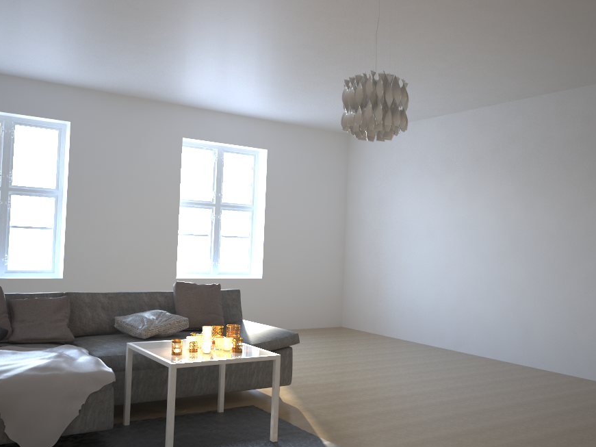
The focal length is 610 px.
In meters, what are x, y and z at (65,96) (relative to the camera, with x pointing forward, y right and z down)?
(6.65, -2.53, -1.39)

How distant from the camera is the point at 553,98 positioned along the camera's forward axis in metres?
6.11

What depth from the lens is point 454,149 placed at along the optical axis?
23.5ft

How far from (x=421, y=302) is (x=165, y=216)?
3285mm

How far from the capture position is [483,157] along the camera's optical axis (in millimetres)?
6805

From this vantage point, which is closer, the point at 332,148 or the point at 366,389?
the point at 366,389

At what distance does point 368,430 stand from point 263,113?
480 cm

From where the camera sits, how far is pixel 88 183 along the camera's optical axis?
677 centimetres

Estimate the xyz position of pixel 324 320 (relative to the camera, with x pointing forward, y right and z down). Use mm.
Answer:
(8571, 368, 1375)

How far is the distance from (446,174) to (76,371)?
5.16m

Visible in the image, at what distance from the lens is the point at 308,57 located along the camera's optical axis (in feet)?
17.4

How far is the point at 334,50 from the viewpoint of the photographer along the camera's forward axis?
16.7 ft

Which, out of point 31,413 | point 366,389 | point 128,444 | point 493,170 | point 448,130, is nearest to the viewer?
point 31,413

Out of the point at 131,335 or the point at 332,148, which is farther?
the point at 332,148

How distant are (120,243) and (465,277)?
3975 mm

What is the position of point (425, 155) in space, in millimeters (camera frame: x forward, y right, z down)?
(7546, 1593, -843)

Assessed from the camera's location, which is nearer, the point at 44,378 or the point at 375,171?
the point at 44,378

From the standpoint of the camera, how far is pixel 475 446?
356cm

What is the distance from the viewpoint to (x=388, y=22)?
4.41 meters

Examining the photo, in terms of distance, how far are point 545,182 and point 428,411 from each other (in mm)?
2993

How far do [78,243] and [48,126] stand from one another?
1.34 meters

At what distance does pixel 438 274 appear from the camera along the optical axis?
7.26 metres

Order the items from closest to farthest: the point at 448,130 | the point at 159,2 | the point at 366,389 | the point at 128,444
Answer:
the point at 128,444
the point at 159,2
the point at 366,389
the point at 448,130
